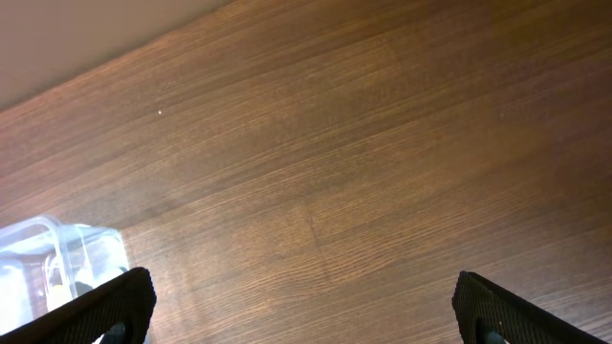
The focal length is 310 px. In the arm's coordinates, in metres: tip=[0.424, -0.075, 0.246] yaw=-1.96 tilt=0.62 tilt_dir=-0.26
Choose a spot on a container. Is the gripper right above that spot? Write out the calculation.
Container: at (48, 268)
Where the gripper would land: (326, 245)
Offset right in the image ≈ -0.345 m
Offset up in the image ≈ -0.031 m
Image right, in the arm's axes = (cos(yaw), sin(yaw)) = (cos(-1.96), sin(-1.96)) = (-0.379, -0.925)
Image up, in the arm's axes = (-sin(yaw), cos(yaw)) = (0.925, -0.379)
Move = offset right × image right + offset up × image up = -0.345 × (-0.379, -0.925) + (-0.031) × (0.925, -0.379) = (0.102, 0.331) m
Target = tip + move = (0.424, -0.075) + (0.102, 0.331) = (0.526, 0.256) m
Length of the move = √(0.102² + 0.331²) = 0.346 m
Lined up (within 0.02 m)? 0.346 ≥ 0.02, so no
